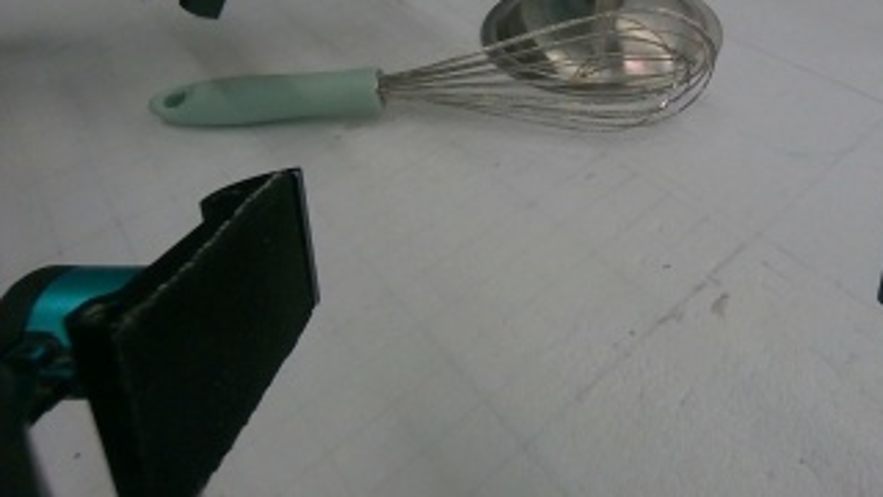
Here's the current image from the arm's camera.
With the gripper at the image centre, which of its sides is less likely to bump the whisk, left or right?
left

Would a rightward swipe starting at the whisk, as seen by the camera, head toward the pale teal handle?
no

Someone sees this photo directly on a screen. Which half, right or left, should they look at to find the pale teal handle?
left

